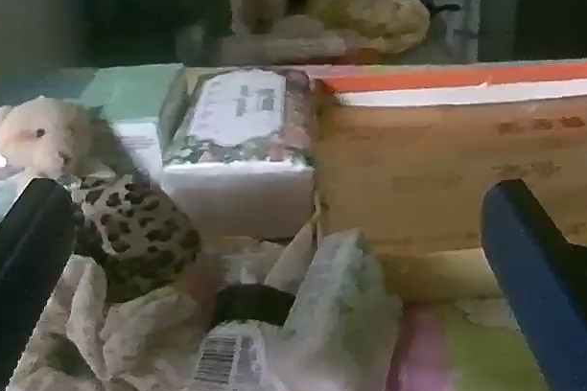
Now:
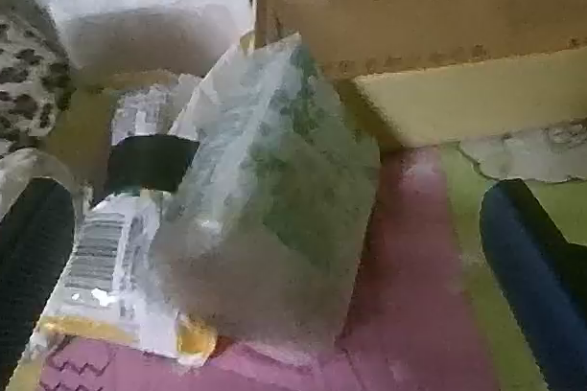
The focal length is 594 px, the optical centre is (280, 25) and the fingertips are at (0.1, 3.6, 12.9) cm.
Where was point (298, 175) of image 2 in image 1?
[357, 316]
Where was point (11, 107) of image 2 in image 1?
[155, 257]
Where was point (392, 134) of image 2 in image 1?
[409, 292]
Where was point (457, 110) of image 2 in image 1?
[454, 278]
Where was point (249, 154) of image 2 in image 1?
[334, 303]
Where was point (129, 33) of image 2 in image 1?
[217, 205]
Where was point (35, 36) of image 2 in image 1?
[178, 210]
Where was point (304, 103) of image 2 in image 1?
[363, 272]
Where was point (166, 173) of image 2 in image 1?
[266, 310]
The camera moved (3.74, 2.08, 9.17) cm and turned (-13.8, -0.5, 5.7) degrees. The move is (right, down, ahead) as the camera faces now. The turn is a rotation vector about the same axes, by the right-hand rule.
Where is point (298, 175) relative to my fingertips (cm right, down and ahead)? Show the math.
In image 1: (357, 316)
Lens distortion: too large to triangulate
Depth by eye ≈ 14.2 cm
Right of the camera = (x - centre x) × depth / focal length = (298 - 280) × 14.2 / 594 = 0.4 cm
Down from the camera = (y - centre y) × depth / focal length = (175 - 25) × 14.2 / 594 = 3.6 cm
Offset = (right, down, depth) - fingertips = (0.4, 3.6, 14.2) - (0.1, 3.6, 12.9) = (0.3, 0.0, 1.3) cm
Between the fingers? maybe
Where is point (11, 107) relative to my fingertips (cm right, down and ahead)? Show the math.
In image 1: (155, 257)
Lens distortion: too large to triangulate
Depth by eye ≈ 16.7 cm
Right of the camera ≈ -8.3 cm
Down from the camera ≈ 2.5 cm
Offset = (right, down, depth) - fingertips = (-8.3, 2.5, 16.7) - (0.1, 3.6, 12.9) = (-8.4, -1.1, 3.8) cm
Between the fingers? no
